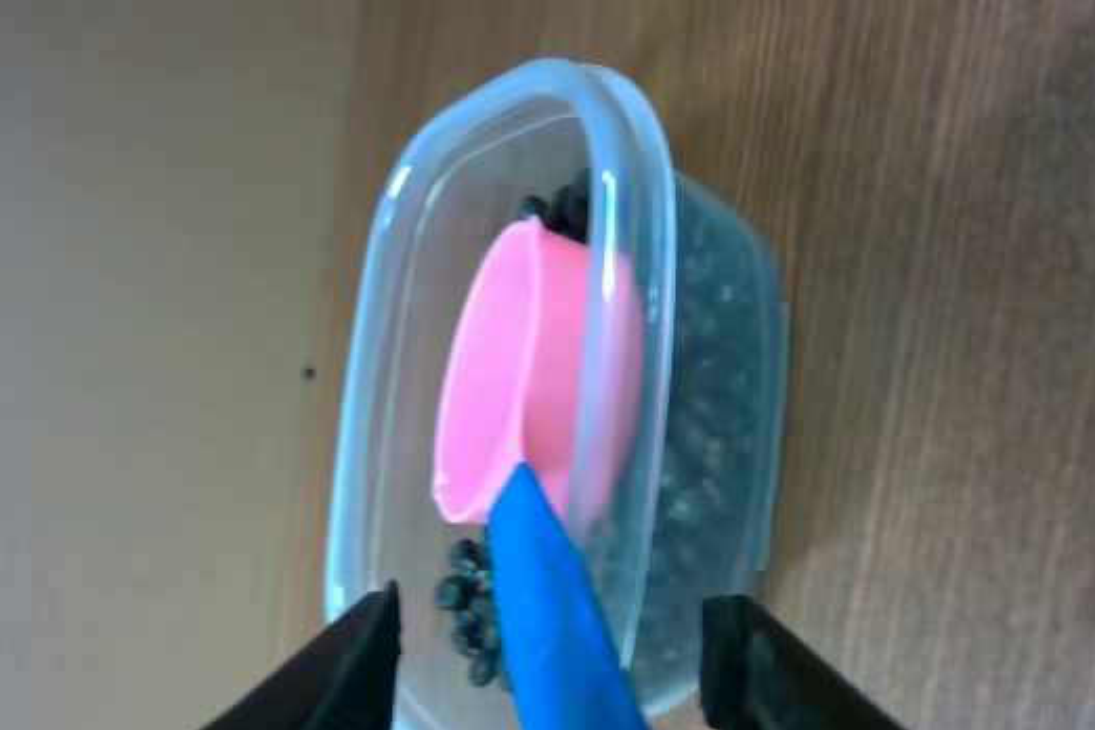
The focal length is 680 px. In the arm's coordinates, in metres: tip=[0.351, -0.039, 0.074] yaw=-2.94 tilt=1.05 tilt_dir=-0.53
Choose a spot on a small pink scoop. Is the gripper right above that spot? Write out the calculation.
Small pink scoop: at (542, 286)
Spot straight below the gripper: (560, 625)
Gap right in the image ≈ -0.030 m
Gap up in the image ≈ 0.060 m
Image right, in the arm's axes = (cos(yaw), sin(yaw)) = (cos(-2.94), sin(-2.94)) = (-0.980, -0.200)
Image up, in the arm's axes = (-sin(yaw), cos(yaw)) = (0.200, -0.980)
Move = gap right * image right + gap up * image up = -0.030 * (-0.980, -0.200) + 0.060 * (0.200, -0.980) = (0.041, -0.053) m
Goal = tip + move = (0.351, -0.039) + (0.041, -0.053) = (0.392, -0.092) m
Distance to move = sqrt(0.041^2 + (-0.053)^2) = 0.067 m
Lined up (within 0.02 m)? 0.067 >= 0.02, so no
